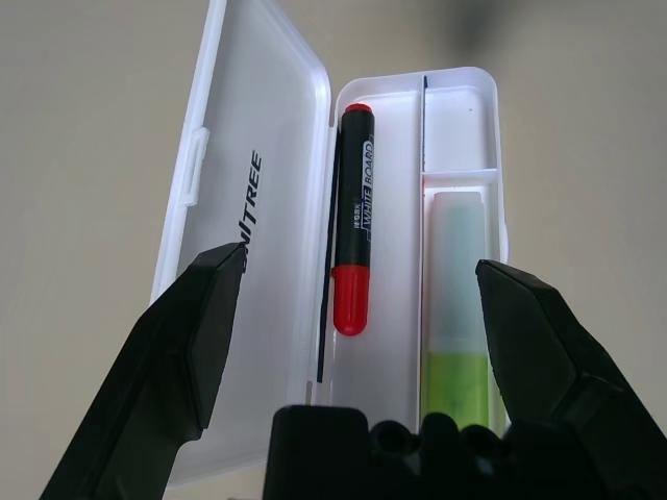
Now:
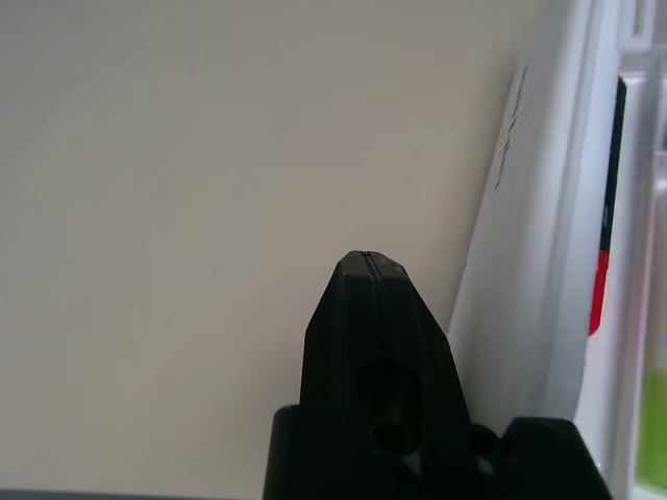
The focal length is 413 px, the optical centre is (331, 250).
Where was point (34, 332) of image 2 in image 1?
out of view
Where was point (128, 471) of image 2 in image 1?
out of view
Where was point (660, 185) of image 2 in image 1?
[427, 220]
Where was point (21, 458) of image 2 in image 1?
out of view
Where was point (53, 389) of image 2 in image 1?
out of view
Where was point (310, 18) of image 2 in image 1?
[134, 84]
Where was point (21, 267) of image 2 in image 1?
out of view
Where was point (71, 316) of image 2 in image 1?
out of view
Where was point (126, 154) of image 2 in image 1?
out of view
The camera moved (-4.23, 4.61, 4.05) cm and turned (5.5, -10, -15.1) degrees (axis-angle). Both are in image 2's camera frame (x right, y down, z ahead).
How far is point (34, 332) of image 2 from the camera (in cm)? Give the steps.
Match in image 1: out of view, so can't triangulate
Depth ≈ 23.6 cm
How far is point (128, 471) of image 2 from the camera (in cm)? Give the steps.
Match in image 1: out of view, so can't triangulate
Depth ≈ 17.8 cm
